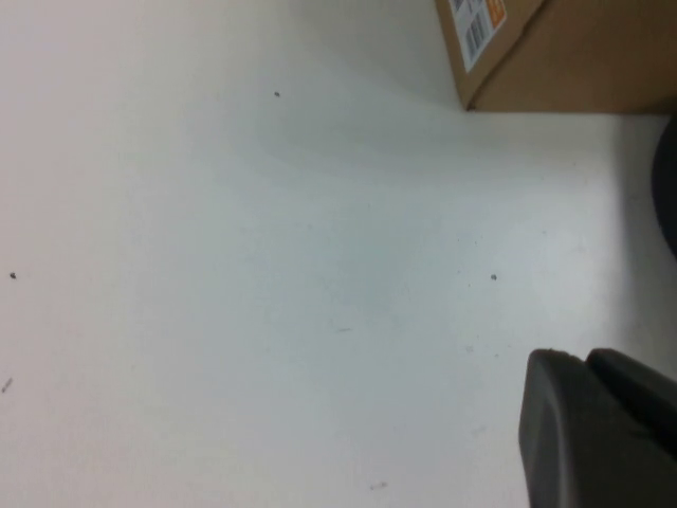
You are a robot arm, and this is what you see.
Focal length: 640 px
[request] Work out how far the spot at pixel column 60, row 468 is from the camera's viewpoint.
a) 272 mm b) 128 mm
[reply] a
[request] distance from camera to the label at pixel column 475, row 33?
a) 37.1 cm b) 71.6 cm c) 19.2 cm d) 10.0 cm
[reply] a
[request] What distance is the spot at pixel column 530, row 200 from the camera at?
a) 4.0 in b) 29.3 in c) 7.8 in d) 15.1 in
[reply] d
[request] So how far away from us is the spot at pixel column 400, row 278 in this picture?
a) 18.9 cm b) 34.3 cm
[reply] b
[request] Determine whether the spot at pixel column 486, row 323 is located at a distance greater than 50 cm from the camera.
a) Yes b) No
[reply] b
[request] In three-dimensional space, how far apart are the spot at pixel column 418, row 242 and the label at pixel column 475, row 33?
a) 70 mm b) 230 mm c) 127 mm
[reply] c
